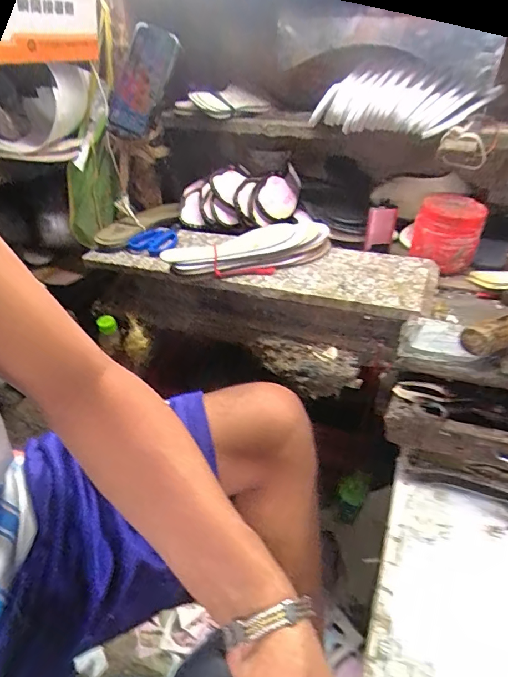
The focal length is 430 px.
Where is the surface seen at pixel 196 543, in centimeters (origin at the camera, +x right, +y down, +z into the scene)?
(-4.2, 14.9, 31.3)

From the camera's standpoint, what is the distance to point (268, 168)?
106.1 centimetres

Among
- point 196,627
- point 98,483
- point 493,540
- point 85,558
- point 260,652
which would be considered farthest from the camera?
point 196,627

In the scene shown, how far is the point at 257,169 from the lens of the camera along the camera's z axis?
1090 mm

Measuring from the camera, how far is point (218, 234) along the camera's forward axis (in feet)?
2.629

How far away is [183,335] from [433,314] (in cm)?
41.0

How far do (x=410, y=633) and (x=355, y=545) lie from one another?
18.80 inches

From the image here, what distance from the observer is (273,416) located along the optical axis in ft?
1.685

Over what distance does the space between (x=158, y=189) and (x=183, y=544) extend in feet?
2.525

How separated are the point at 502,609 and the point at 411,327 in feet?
1.040

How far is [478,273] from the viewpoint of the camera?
2.186 feet

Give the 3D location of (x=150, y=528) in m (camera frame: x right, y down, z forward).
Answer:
(-0.079, 0.146, 0.331)

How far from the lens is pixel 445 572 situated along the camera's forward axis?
1.546ft

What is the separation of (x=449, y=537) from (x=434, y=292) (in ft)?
1.077

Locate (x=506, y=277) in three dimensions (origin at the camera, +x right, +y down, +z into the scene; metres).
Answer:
(0.380, -0.092, 0.651)

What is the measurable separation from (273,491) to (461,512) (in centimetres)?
23.2

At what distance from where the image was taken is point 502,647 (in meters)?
0.417

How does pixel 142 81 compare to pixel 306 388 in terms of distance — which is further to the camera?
pixel 142 81

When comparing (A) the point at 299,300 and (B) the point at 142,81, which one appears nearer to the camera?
(A) the point at 299,300

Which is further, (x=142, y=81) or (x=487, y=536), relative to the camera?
(x=142, y=81)

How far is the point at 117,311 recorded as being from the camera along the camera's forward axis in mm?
785

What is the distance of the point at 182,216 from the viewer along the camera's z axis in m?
0.843

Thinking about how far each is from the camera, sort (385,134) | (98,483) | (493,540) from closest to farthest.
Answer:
1. (98,483)
2. (493,540)
3. (385,134)
